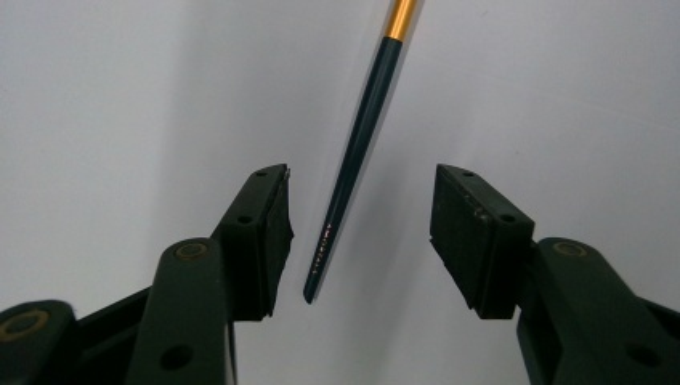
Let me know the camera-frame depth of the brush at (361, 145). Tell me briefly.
The brush at (361, 145) sits about 13.4 centimeters away.

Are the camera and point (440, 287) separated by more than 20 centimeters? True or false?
False.

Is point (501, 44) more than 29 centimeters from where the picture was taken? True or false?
False.

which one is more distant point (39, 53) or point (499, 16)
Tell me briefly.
Point (39, 53), I'd say.

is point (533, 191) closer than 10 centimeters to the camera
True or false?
False.

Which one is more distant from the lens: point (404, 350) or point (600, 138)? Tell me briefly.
Point (404, 350), it's more distant.

